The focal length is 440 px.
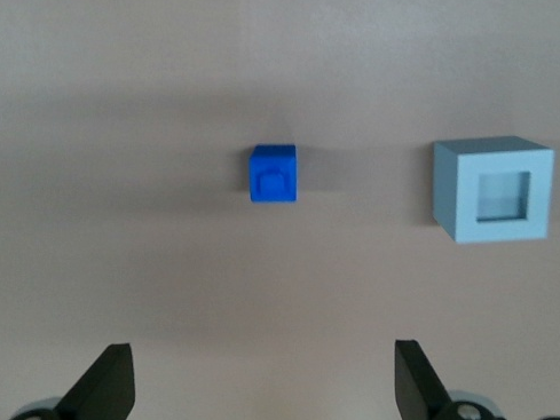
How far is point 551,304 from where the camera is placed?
21.09 inches

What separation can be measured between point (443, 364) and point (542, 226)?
24.0 cm

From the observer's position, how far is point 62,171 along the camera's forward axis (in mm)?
511

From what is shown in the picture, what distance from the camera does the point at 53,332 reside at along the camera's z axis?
0.580m

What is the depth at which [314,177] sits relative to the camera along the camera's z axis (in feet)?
1.641

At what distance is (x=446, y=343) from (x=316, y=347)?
0.539ft

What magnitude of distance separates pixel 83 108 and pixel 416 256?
1.369 feet

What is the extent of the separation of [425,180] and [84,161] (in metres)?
0.389

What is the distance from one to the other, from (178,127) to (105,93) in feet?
0.281

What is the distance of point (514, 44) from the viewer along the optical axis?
44.3cm

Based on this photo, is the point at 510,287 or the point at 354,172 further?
the point at 510,287

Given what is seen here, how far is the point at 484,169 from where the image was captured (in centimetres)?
40.6

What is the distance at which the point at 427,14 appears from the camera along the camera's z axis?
438mm

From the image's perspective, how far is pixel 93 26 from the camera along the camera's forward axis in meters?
0.459

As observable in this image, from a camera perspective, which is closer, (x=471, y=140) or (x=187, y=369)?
(x=471, y=140)

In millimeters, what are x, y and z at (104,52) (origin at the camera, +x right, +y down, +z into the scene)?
(-187, -169, 467)

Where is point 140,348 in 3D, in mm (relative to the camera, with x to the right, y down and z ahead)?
(-179, 178, 582)

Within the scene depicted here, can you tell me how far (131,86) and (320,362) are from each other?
0.406 metres

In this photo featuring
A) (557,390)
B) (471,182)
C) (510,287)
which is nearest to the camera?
(471,182)

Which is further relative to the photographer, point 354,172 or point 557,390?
point 557,390

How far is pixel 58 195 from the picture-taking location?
521mm

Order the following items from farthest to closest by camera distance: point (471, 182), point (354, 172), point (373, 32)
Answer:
point (354, 172), point (373, 32), point (471, 182)

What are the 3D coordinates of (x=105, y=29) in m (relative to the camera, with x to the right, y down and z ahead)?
(-0.183, -0.191, 0.459)
